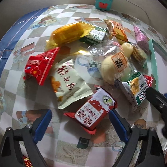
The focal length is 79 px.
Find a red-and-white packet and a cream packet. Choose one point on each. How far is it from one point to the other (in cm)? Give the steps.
Red-and-white packet: pixel (93, 110), depth ~ 11.8 cm
Cream packet: pixel (67, 82), depth ~ 13.4 cm
Gap across the image ~ 6.1 cm
Depth gap = 13.4 - 11.8 = 1.6 cm
Straight-line distance = sqrt(gap across the image**2 + depth gap**2) = sqrt(6.1**2 + 1.6**2) = 6.3 cm
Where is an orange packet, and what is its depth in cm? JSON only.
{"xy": [70, 33], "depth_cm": 13.9}
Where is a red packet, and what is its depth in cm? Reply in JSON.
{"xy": [40, 67], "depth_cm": 11.7}
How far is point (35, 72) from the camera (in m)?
0.113
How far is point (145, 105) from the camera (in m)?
0.139
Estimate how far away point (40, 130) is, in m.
0.068
